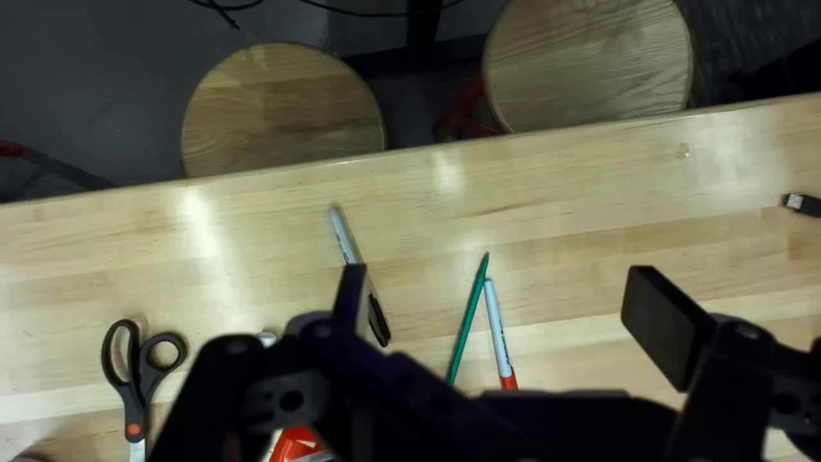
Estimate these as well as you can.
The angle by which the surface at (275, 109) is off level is 1°.
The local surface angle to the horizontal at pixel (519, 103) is 1°.
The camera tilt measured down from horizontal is 87°.
